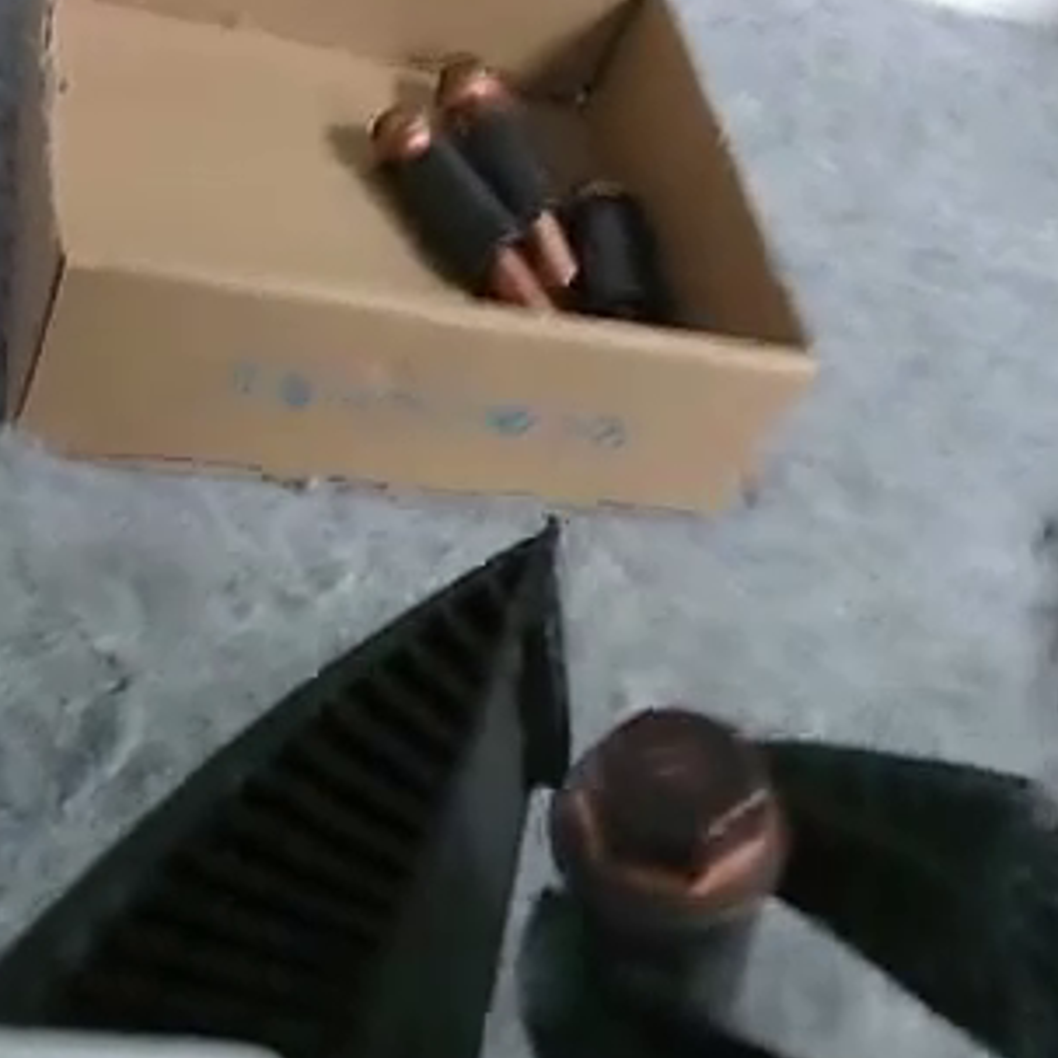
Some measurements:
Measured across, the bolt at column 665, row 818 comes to 21 mm.
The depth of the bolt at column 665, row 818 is 136 mm.
